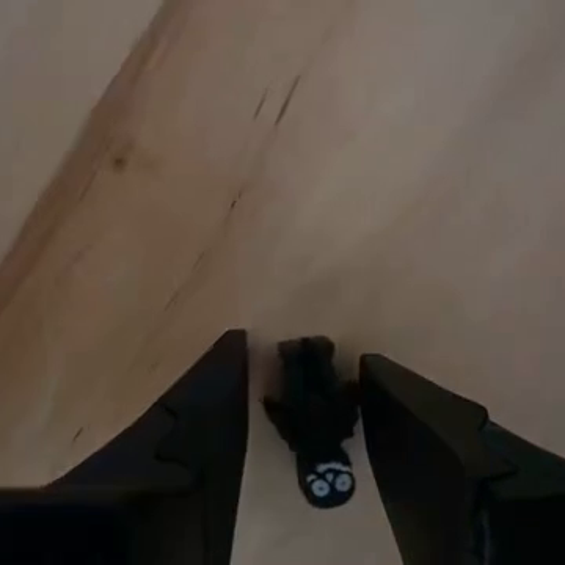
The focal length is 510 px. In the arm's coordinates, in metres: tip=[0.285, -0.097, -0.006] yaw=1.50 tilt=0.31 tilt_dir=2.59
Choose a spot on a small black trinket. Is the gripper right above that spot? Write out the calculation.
Small black trinket: at (309, 422)
Spot straight below the gripper: (314, 375)
Gap right in the picture: about -0.002 m
Gap up in the picture: about -0.009 m
Picture right, in the arm's axes = (cos(yaw), sin(yaw)) = (cos(1.50), sin(1.50)) = (0.071, 0.997)
Picture up, in the arm's axes = (-sin(yaw), cos(yaw)) = (-0.997, 0.071)
Move = gap right * picture right + gap up * picture up = -0.002 * (0.071, 0.997) + (-0.009) * (-0.997, 0.071) = (0.009, -0.003) m
Target = tip + move = (0.285, -0.097) + (0.009, -0.003) = (0.294, -0.100) m
Length of the move = sqrt(0.009^2 + (-0.003)^2) = 0.009 m
Lined up (within 0.02 m)? 0.009 < 0.02, so yes
